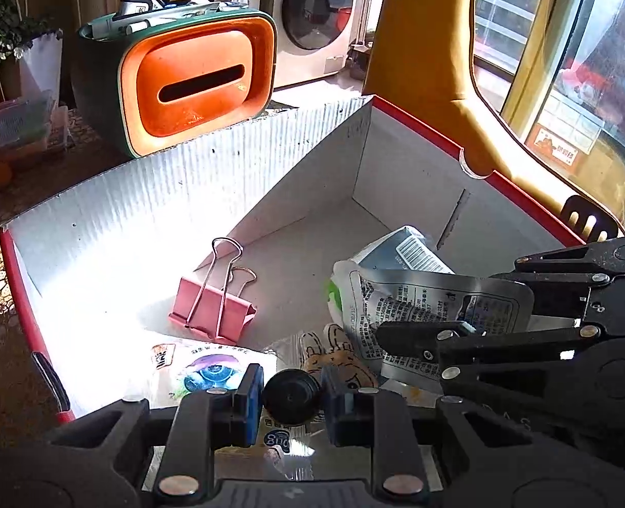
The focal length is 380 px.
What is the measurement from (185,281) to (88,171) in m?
0.223

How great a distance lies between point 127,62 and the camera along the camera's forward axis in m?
0.257

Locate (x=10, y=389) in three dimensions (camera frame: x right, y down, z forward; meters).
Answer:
(-0.204, 0.088, 0.188)

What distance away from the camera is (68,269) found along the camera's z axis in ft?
0.624

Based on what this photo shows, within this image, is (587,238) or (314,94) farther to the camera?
(314,94)

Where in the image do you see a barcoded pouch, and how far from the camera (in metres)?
[404, 252], 0.229 metres

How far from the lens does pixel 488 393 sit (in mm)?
105

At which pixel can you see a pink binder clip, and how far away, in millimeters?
(215, 306), 234 millimeters

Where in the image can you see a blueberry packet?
(204, 370)

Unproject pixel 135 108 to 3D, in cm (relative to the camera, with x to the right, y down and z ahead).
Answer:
(-15.1, -12.9, 29.1)

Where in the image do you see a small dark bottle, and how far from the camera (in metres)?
(292, 396), 0.125 metres

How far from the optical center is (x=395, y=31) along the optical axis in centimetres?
52.2

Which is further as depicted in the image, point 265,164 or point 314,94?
point 314,94

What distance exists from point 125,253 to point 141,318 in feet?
0.163

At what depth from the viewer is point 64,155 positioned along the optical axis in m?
0.369

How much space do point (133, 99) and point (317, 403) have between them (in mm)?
289

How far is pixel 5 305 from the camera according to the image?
23.0 cm

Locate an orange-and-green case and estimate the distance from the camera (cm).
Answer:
(194, 89), 33.4 cm

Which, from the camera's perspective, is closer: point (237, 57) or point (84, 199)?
point (84, 199)

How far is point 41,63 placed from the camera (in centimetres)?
109.6

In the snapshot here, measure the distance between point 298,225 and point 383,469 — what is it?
0.883ft

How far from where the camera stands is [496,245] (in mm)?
251
